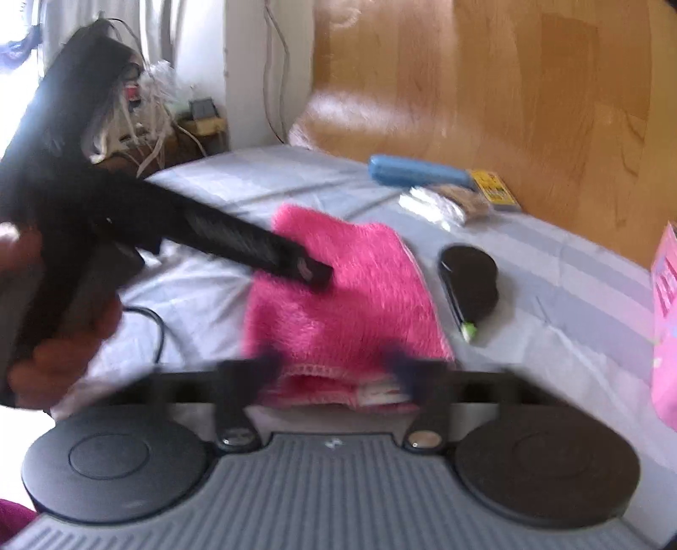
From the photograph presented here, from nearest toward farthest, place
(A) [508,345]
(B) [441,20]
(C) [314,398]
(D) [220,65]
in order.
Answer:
(C) [314,398] < (A) [508,345] < (B) [441,20] < (D) [220,65]

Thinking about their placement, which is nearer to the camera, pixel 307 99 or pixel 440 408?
pixel 440 408

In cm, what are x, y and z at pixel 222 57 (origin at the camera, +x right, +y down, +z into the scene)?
(-27.1, -52.2, 57.3)

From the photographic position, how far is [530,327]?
0.220 metres

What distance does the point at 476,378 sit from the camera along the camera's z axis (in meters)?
0.079

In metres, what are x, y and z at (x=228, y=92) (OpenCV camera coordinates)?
(-0.258, -0.441, 0.624)

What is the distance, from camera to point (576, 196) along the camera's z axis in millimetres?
341

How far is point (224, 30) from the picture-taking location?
53.6cm

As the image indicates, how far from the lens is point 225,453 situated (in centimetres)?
5.3

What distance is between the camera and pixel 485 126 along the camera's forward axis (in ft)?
1.300

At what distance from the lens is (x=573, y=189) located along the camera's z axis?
34.0cm

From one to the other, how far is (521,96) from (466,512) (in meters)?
0.483

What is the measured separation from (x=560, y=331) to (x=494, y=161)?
30.1 centimetres

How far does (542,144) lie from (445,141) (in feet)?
0.525

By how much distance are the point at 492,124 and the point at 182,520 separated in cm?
51.1

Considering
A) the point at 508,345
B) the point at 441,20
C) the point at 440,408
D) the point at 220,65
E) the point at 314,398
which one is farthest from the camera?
the point at 220,65

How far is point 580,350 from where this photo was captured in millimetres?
191

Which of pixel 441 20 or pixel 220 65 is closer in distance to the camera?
pixel 441 20

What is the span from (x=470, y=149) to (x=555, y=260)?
220mm

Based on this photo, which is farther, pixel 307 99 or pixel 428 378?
pixel 307 99

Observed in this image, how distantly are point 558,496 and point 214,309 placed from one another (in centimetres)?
26.6

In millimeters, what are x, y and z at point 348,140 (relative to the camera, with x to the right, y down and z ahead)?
(22, -270, 578)

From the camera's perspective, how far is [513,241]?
354mm
